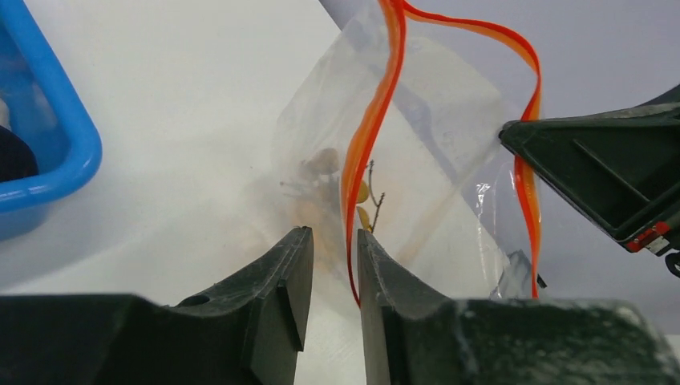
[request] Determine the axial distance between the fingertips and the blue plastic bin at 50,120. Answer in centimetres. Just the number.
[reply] 11.5
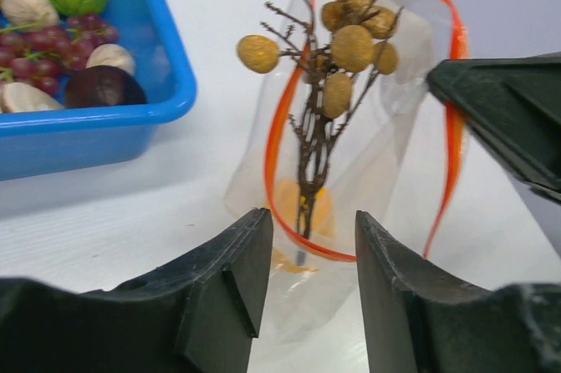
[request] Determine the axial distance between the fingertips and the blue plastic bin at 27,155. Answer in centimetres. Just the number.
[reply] 11.9
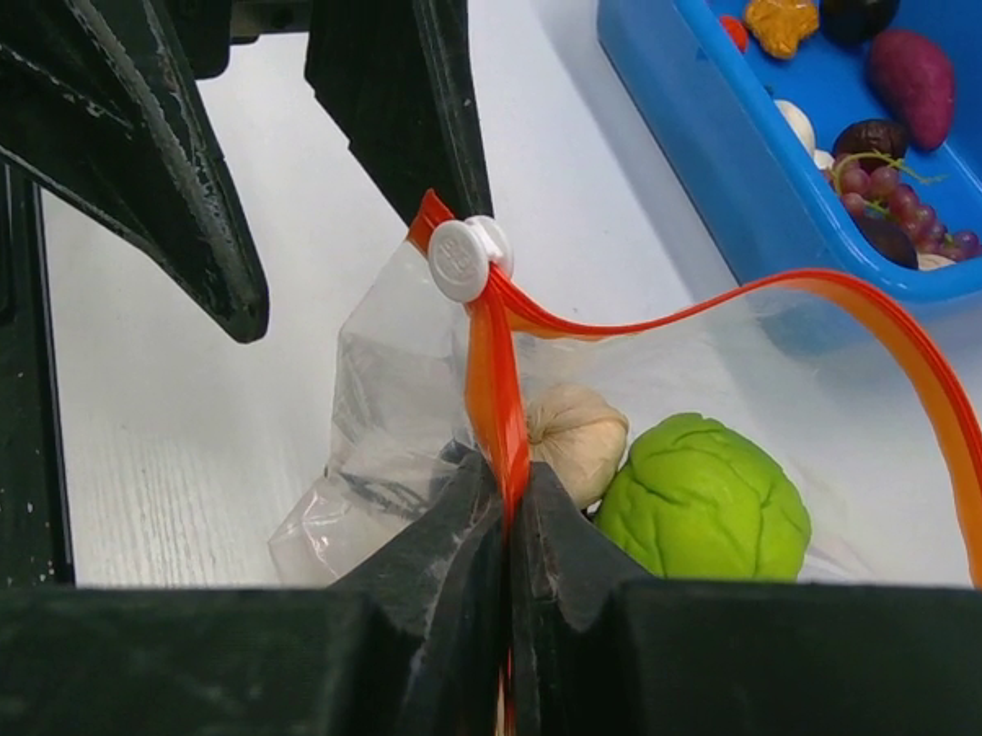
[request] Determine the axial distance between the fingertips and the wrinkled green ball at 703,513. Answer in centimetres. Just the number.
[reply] 2.3
